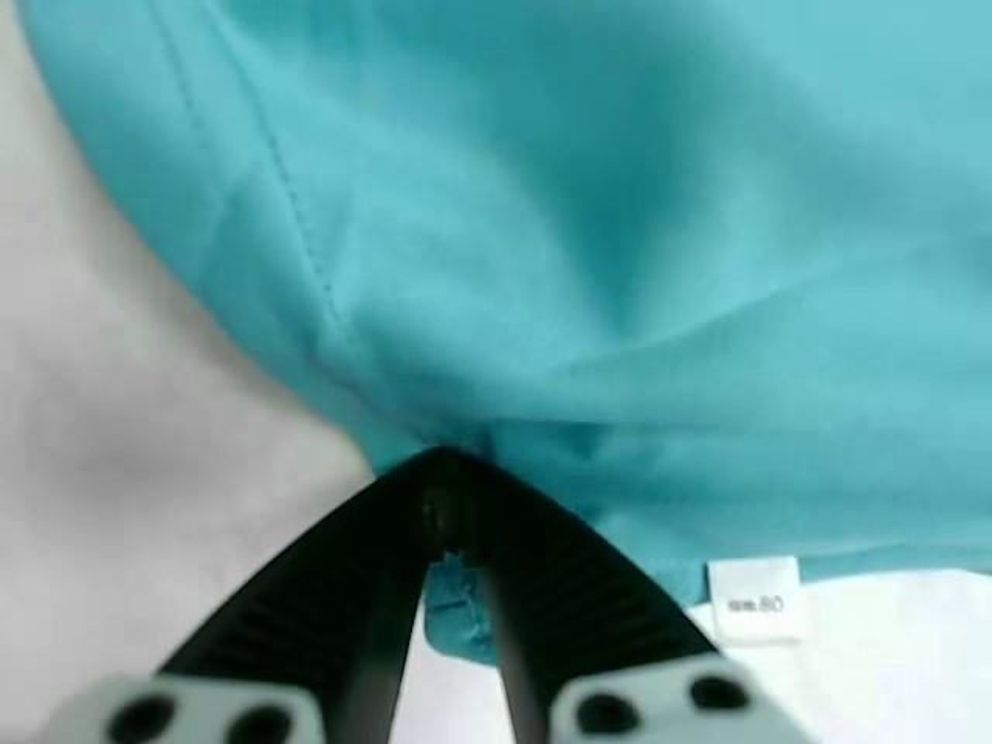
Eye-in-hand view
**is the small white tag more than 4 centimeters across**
No

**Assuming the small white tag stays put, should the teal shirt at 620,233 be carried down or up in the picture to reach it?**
Down

